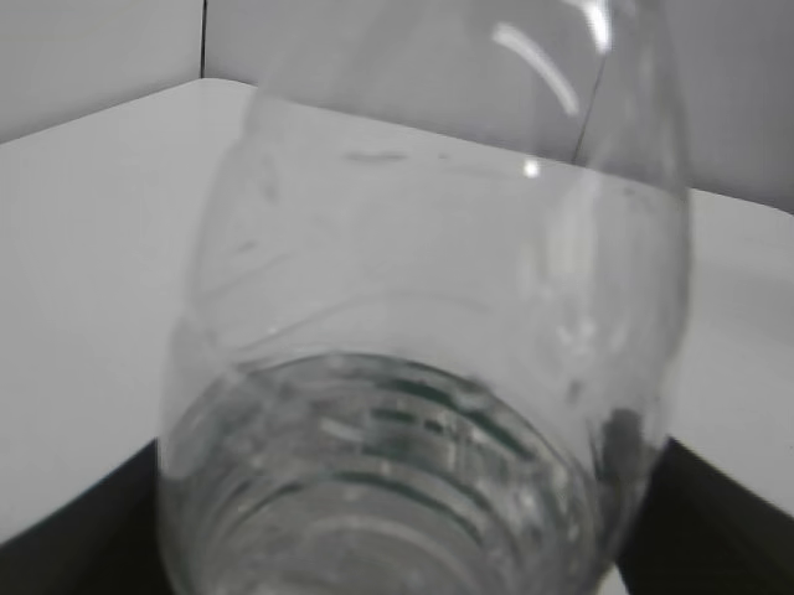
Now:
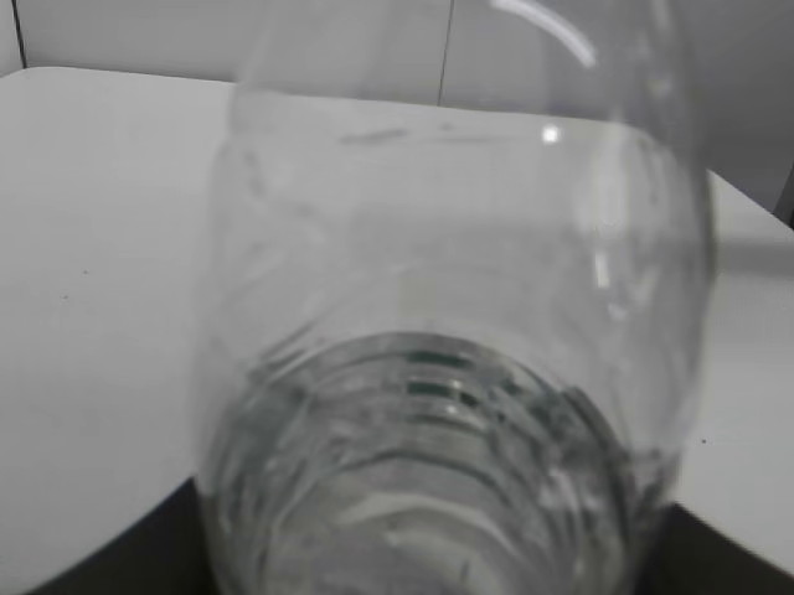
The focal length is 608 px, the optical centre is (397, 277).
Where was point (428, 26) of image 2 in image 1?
[579, 93]
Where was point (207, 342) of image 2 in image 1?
[351, 364]
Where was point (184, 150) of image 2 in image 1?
[336, 179]
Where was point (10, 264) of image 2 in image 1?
[186, 260]
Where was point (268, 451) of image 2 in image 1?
on the gripper
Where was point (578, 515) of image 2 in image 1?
on the gripper
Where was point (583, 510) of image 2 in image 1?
on the gripper
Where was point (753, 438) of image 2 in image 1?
out of view
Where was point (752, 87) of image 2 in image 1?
out of view
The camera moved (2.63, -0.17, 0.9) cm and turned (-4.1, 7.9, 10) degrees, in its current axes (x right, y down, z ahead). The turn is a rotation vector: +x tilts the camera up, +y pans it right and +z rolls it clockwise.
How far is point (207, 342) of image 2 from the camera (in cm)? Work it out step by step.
In image 1: (351, 364)
Lens distortion: small
Without the rotation = (351, 364) rotated by (4.1, -7.9, -10) degrees = (279, 335)
Parallax in x = 279 − 207 = 72 px
Pixels from centre = 279 − 397 = -118 px
Depth = (focal length × move right − pixels from centre × move ahead) ÷ parallax = (608 × 2.63 − (-118) × 0.9) ÷ 72 = (1599.04 − (-106.2)) ÷ 72 = 1705.24 ÷ 72 = 23.7 cm
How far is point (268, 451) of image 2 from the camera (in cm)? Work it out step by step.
In image 1: it moves with the camera, so can't triangulate
Estimated depth ≈ 10.2 cm
